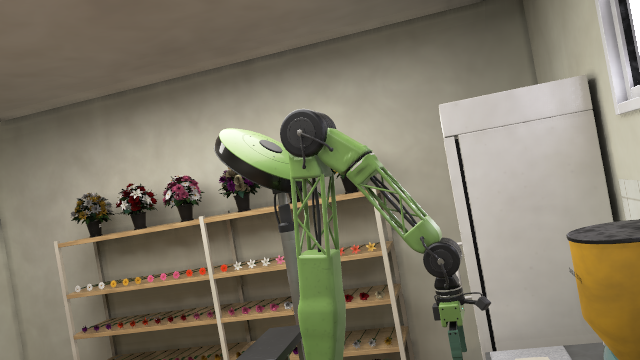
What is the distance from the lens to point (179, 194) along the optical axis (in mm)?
3547

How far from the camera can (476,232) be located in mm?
2251

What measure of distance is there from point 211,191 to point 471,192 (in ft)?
7.235

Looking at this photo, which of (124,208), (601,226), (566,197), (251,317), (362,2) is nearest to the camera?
(601,226)

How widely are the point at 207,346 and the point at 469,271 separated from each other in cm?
239.1

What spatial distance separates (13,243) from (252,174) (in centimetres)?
381.9

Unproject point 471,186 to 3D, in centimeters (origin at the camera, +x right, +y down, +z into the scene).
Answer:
(67.4, 2.9, 225.0)

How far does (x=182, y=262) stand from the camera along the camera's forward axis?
3942 millimetres

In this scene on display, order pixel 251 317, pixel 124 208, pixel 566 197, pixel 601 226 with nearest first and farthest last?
pixel 601 226 < pixel 566 197 < pixel 251 317 < pixel 124 208

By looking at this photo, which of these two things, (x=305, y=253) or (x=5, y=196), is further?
(x=5, y=196)

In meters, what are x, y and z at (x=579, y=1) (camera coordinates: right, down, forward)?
(1.101, -0.758, 2.145)

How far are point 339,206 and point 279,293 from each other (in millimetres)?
799

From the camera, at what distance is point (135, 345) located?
13.342 feet

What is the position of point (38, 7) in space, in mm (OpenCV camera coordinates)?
(-1274, -781, 2288)

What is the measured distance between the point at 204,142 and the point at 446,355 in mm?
2335

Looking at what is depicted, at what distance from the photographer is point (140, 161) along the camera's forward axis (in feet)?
13.134

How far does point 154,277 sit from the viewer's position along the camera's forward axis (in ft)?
11.853

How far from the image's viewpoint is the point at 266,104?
12.252 feet

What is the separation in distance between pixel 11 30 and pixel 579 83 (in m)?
2.656

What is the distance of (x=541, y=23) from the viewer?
2890mm

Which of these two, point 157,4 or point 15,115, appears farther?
point 15,115

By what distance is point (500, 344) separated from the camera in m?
2.241

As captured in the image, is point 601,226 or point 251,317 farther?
point 251,317
